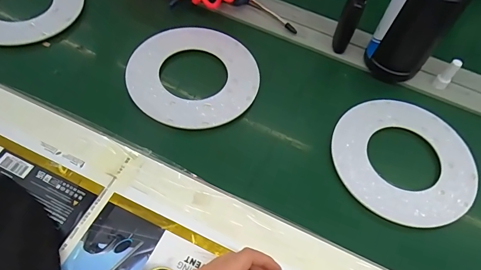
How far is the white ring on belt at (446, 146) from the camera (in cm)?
48.6
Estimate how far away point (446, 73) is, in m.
0.534
